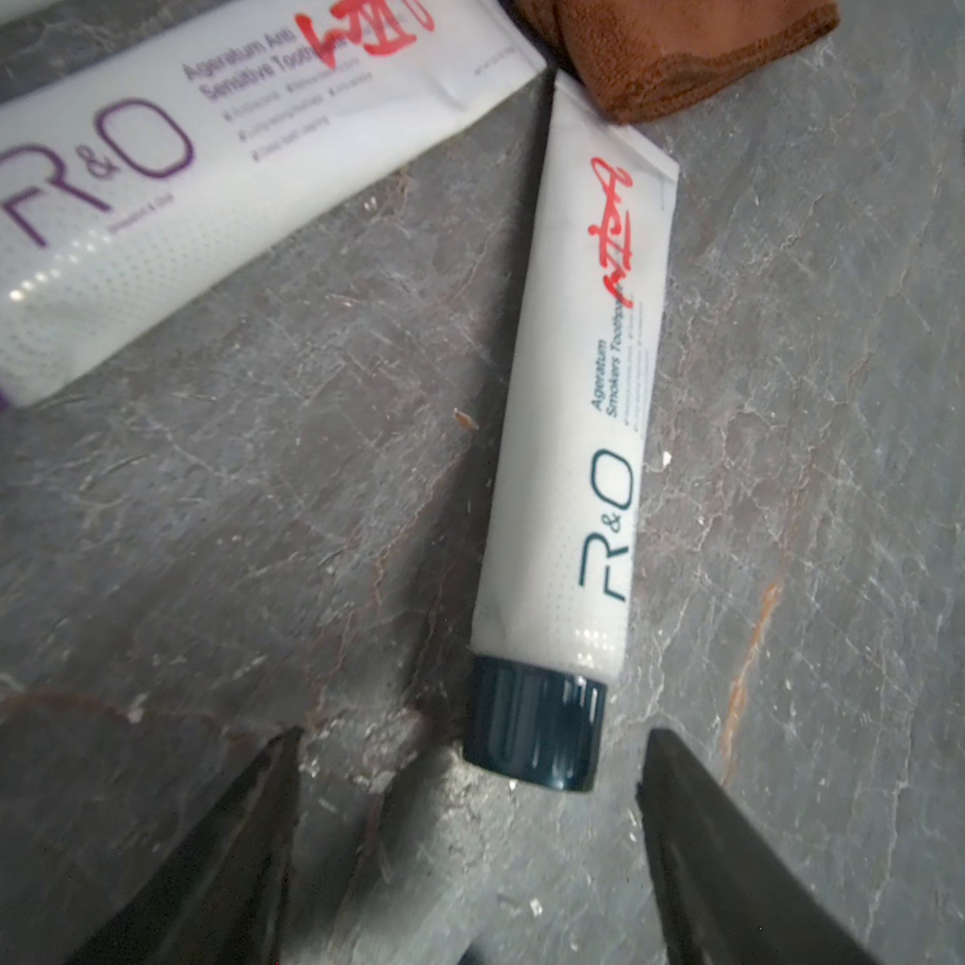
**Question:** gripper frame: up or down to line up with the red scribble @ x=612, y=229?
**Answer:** up

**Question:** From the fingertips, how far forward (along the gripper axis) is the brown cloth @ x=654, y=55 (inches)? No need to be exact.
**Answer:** 5

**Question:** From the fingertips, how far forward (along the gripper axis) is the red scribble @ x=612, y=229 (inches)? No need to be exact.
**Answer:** 4

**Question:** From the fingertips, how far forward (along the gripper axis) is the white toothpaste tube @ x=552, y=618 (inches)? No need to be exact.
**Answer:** 1

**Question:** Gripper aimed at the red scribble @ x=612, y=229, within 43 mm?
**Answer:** no

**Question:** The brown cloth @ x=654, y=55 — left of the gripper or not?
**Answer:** no

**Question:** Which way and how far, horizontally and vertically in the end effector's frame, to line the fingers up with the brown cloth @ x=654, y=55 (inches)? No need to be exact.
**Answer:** right: 2, up: 5

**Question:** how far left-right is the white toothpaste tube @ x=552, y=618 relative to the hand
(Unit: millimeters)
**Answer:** right: 18

